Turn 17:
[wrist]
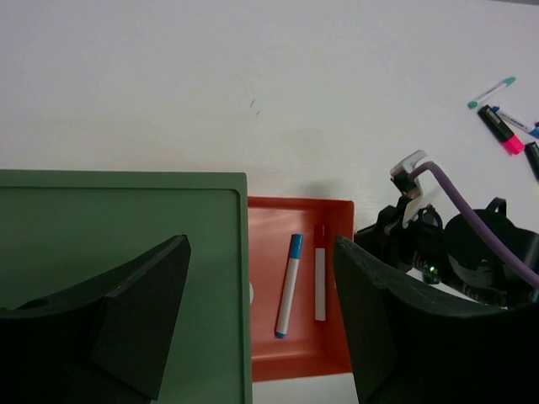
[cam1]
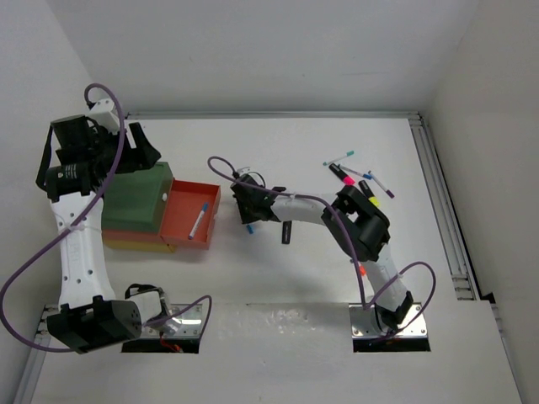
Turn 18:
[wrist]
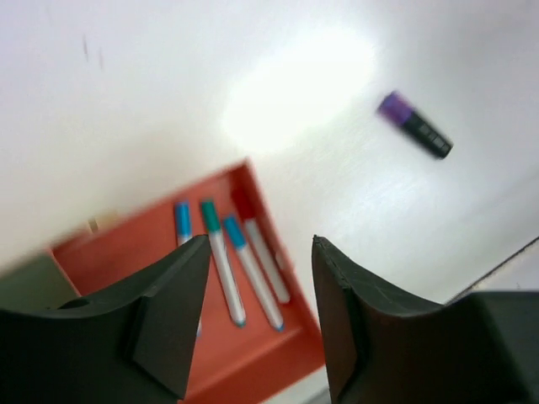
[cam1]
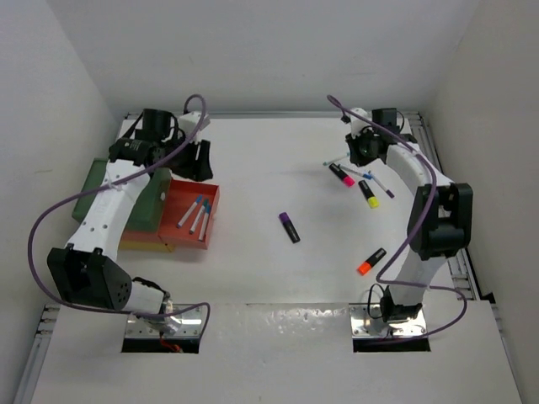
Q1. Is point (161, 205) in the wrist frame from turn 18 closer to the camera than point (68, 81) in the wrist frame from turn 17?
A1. Yes

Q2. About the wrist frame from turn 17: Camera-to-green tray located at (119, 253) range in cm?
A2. Roughly 21.8 cm

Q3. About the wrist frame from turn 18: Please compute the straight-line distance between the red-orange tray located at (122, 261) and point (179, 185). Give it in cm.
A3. Roughly 10.6 cm

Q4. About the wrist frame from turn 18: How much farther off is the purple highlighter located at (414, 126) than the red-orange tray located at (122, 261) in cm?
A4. Roughly 10.6 cm

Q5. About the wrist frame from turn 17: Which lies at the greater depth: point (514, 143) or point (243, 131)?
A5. Point (514, 143)

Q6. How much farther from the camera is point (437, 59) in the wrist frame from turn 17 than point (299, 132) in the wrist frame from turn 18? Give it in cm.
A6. 21.6 cm

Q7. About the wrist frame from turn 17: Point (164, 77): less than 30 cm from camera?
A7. No

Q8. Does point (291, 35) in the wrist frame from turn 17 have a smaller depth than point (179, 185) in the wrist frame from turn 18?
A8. No

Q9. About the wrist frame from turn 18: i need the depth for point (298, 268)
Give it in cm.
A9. Roughly 39.3 cm

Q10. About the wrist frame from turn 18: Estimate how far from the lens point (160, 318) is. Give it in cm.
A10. Roughly 8.9 cm

